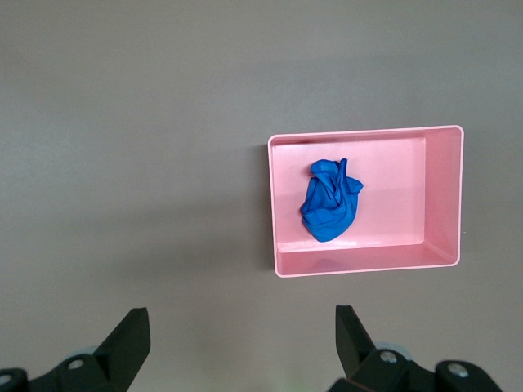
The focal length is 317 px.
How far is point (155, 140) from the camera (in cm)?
60.1
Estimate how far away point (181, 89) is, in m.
0.59
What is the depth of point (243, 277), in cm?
64.6
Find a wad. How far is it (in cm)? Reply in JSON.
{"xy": [330, 204], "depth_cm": 58.2}
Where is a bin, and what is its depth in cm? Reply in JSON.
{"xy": [441, 196], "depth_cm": 58.1}
